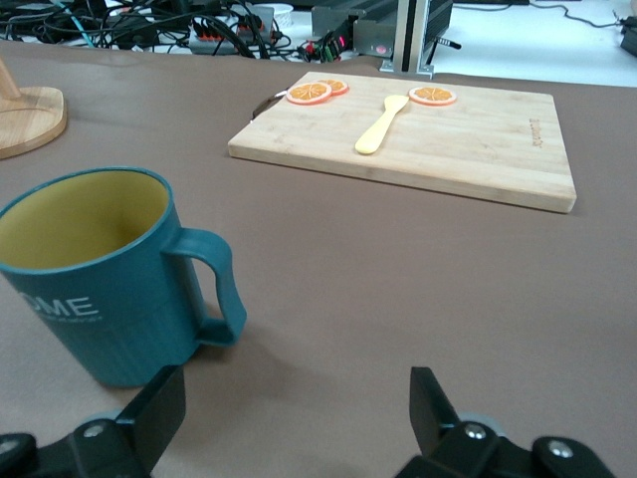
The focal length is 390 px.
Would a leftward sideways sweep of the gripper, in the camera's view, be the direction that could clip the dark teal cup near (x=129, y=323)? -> yes
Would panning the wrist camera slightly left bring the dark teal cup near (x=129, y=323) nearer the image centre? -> yes
